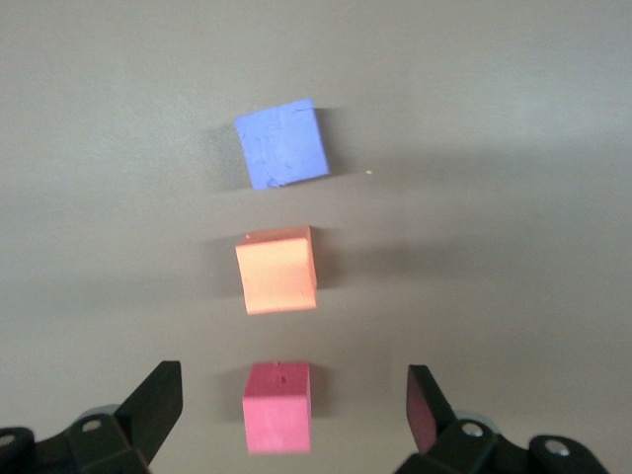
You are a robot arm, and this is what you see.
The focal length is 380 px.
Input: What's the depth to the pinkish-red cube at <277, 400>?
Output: 350 millimetres.
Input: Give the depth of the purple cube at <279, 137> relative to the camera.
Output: 298 millimetres.
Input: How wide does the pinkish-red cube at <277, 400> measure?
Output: 62 millimetres.
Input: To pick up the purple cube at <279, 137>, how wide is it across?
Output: 61 millimetres.
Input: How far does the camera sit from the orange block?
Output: 314 millimetres.
